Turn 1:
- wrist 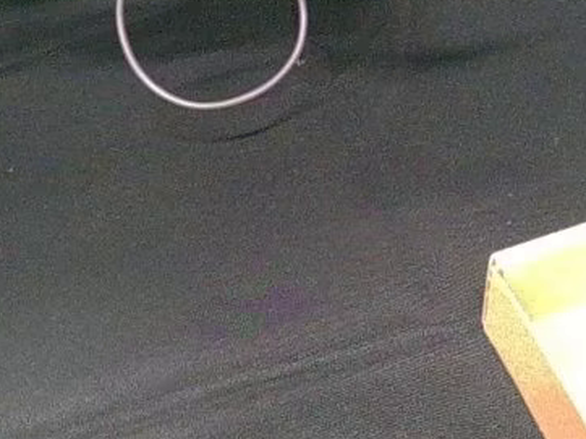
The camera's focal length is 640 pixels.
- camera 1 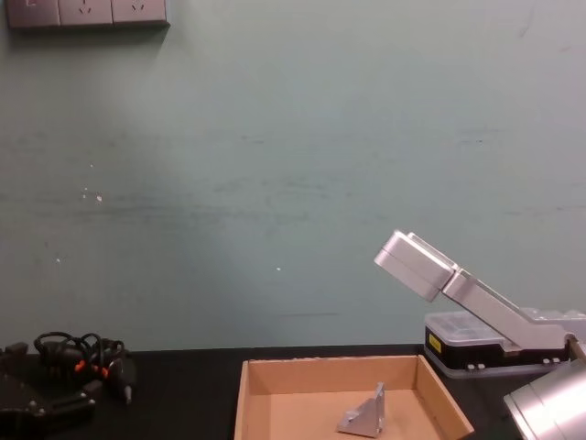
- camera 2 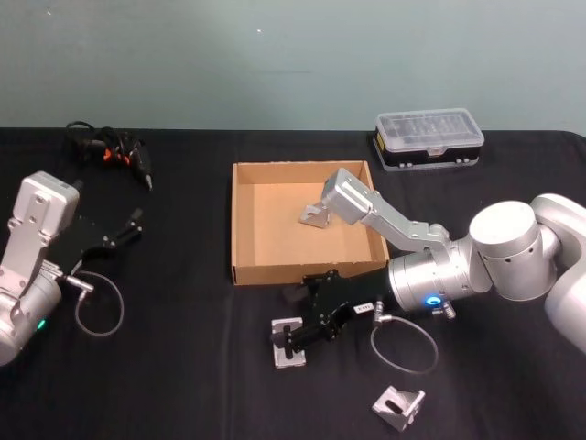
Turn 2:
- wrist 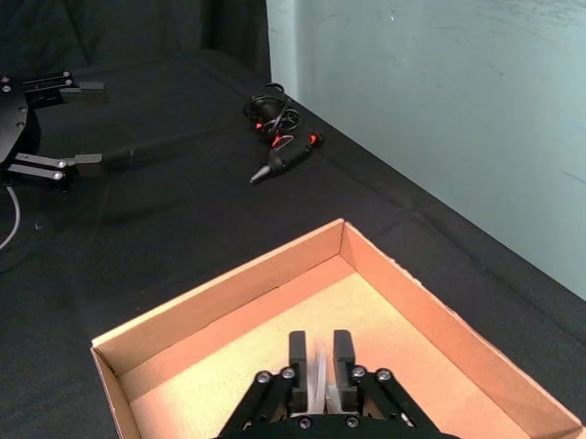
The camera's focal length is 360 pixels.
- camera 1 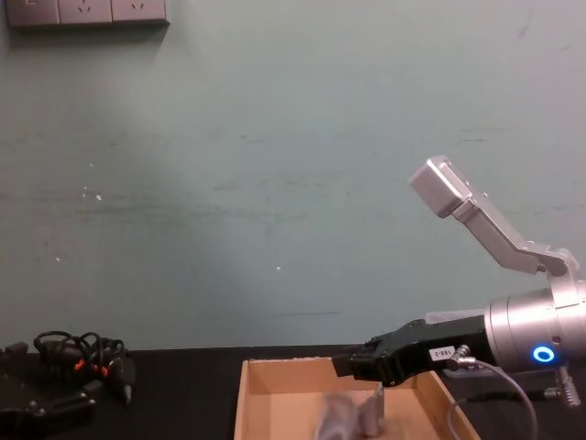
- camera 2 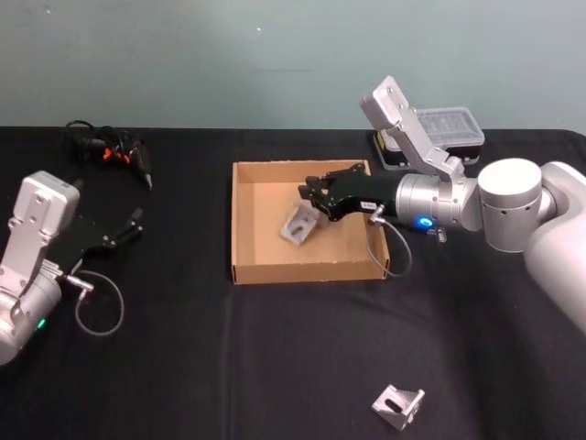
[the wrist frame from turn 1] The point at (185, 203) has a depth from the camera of 300 mm.
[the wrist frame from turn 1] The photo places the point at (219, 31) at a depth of 388 mm.
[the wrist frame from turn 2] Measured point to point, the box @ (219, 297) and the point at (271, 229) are 106 mm apart.
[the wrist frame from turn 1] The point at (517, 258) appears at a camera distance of 204 mm.
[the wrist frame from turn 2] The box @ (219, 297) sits 260 mm from the camera.
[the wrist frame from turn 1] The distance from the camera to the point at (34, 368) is 252 mm.
